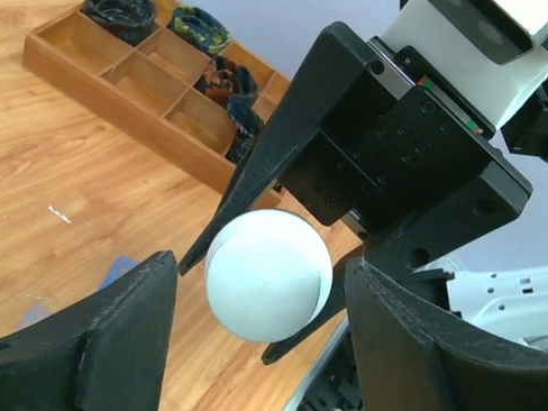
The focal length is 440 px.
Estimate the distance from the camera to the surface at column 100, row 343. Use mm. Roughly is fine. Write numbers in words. eighty-two millimetres
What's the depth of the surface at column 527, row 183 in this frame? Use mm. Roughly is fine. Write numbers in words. one hundred sixty-seven millimetres
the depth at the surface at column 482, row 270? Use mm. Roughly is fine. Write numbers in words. seven hundred thirty-eight millimetres
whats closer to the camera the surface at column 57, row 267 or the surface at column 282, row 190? the surface at column 57, row 267
